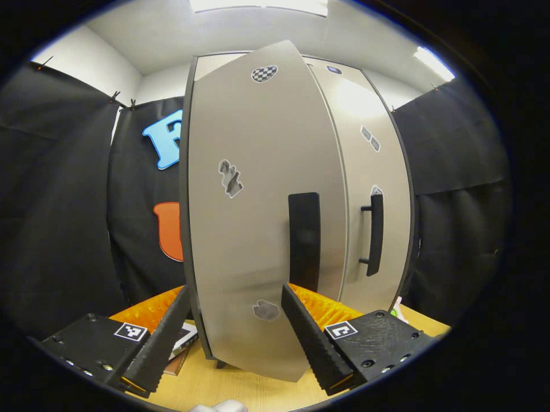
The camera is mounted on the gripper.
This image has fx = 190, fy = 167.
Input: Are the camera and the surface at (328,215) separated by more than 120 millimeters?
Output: Yep
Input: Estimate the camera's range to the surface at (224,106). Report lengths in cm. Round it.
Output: 28
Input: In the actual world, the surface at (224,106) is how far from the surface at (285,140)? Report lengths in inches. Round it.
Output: 6
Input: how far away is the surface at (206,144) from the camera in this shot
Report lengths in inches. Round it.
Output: 12
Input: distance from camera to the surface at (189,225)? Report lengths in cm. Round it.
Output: 32
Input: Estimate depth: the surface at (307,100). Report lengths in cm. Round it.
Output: 22
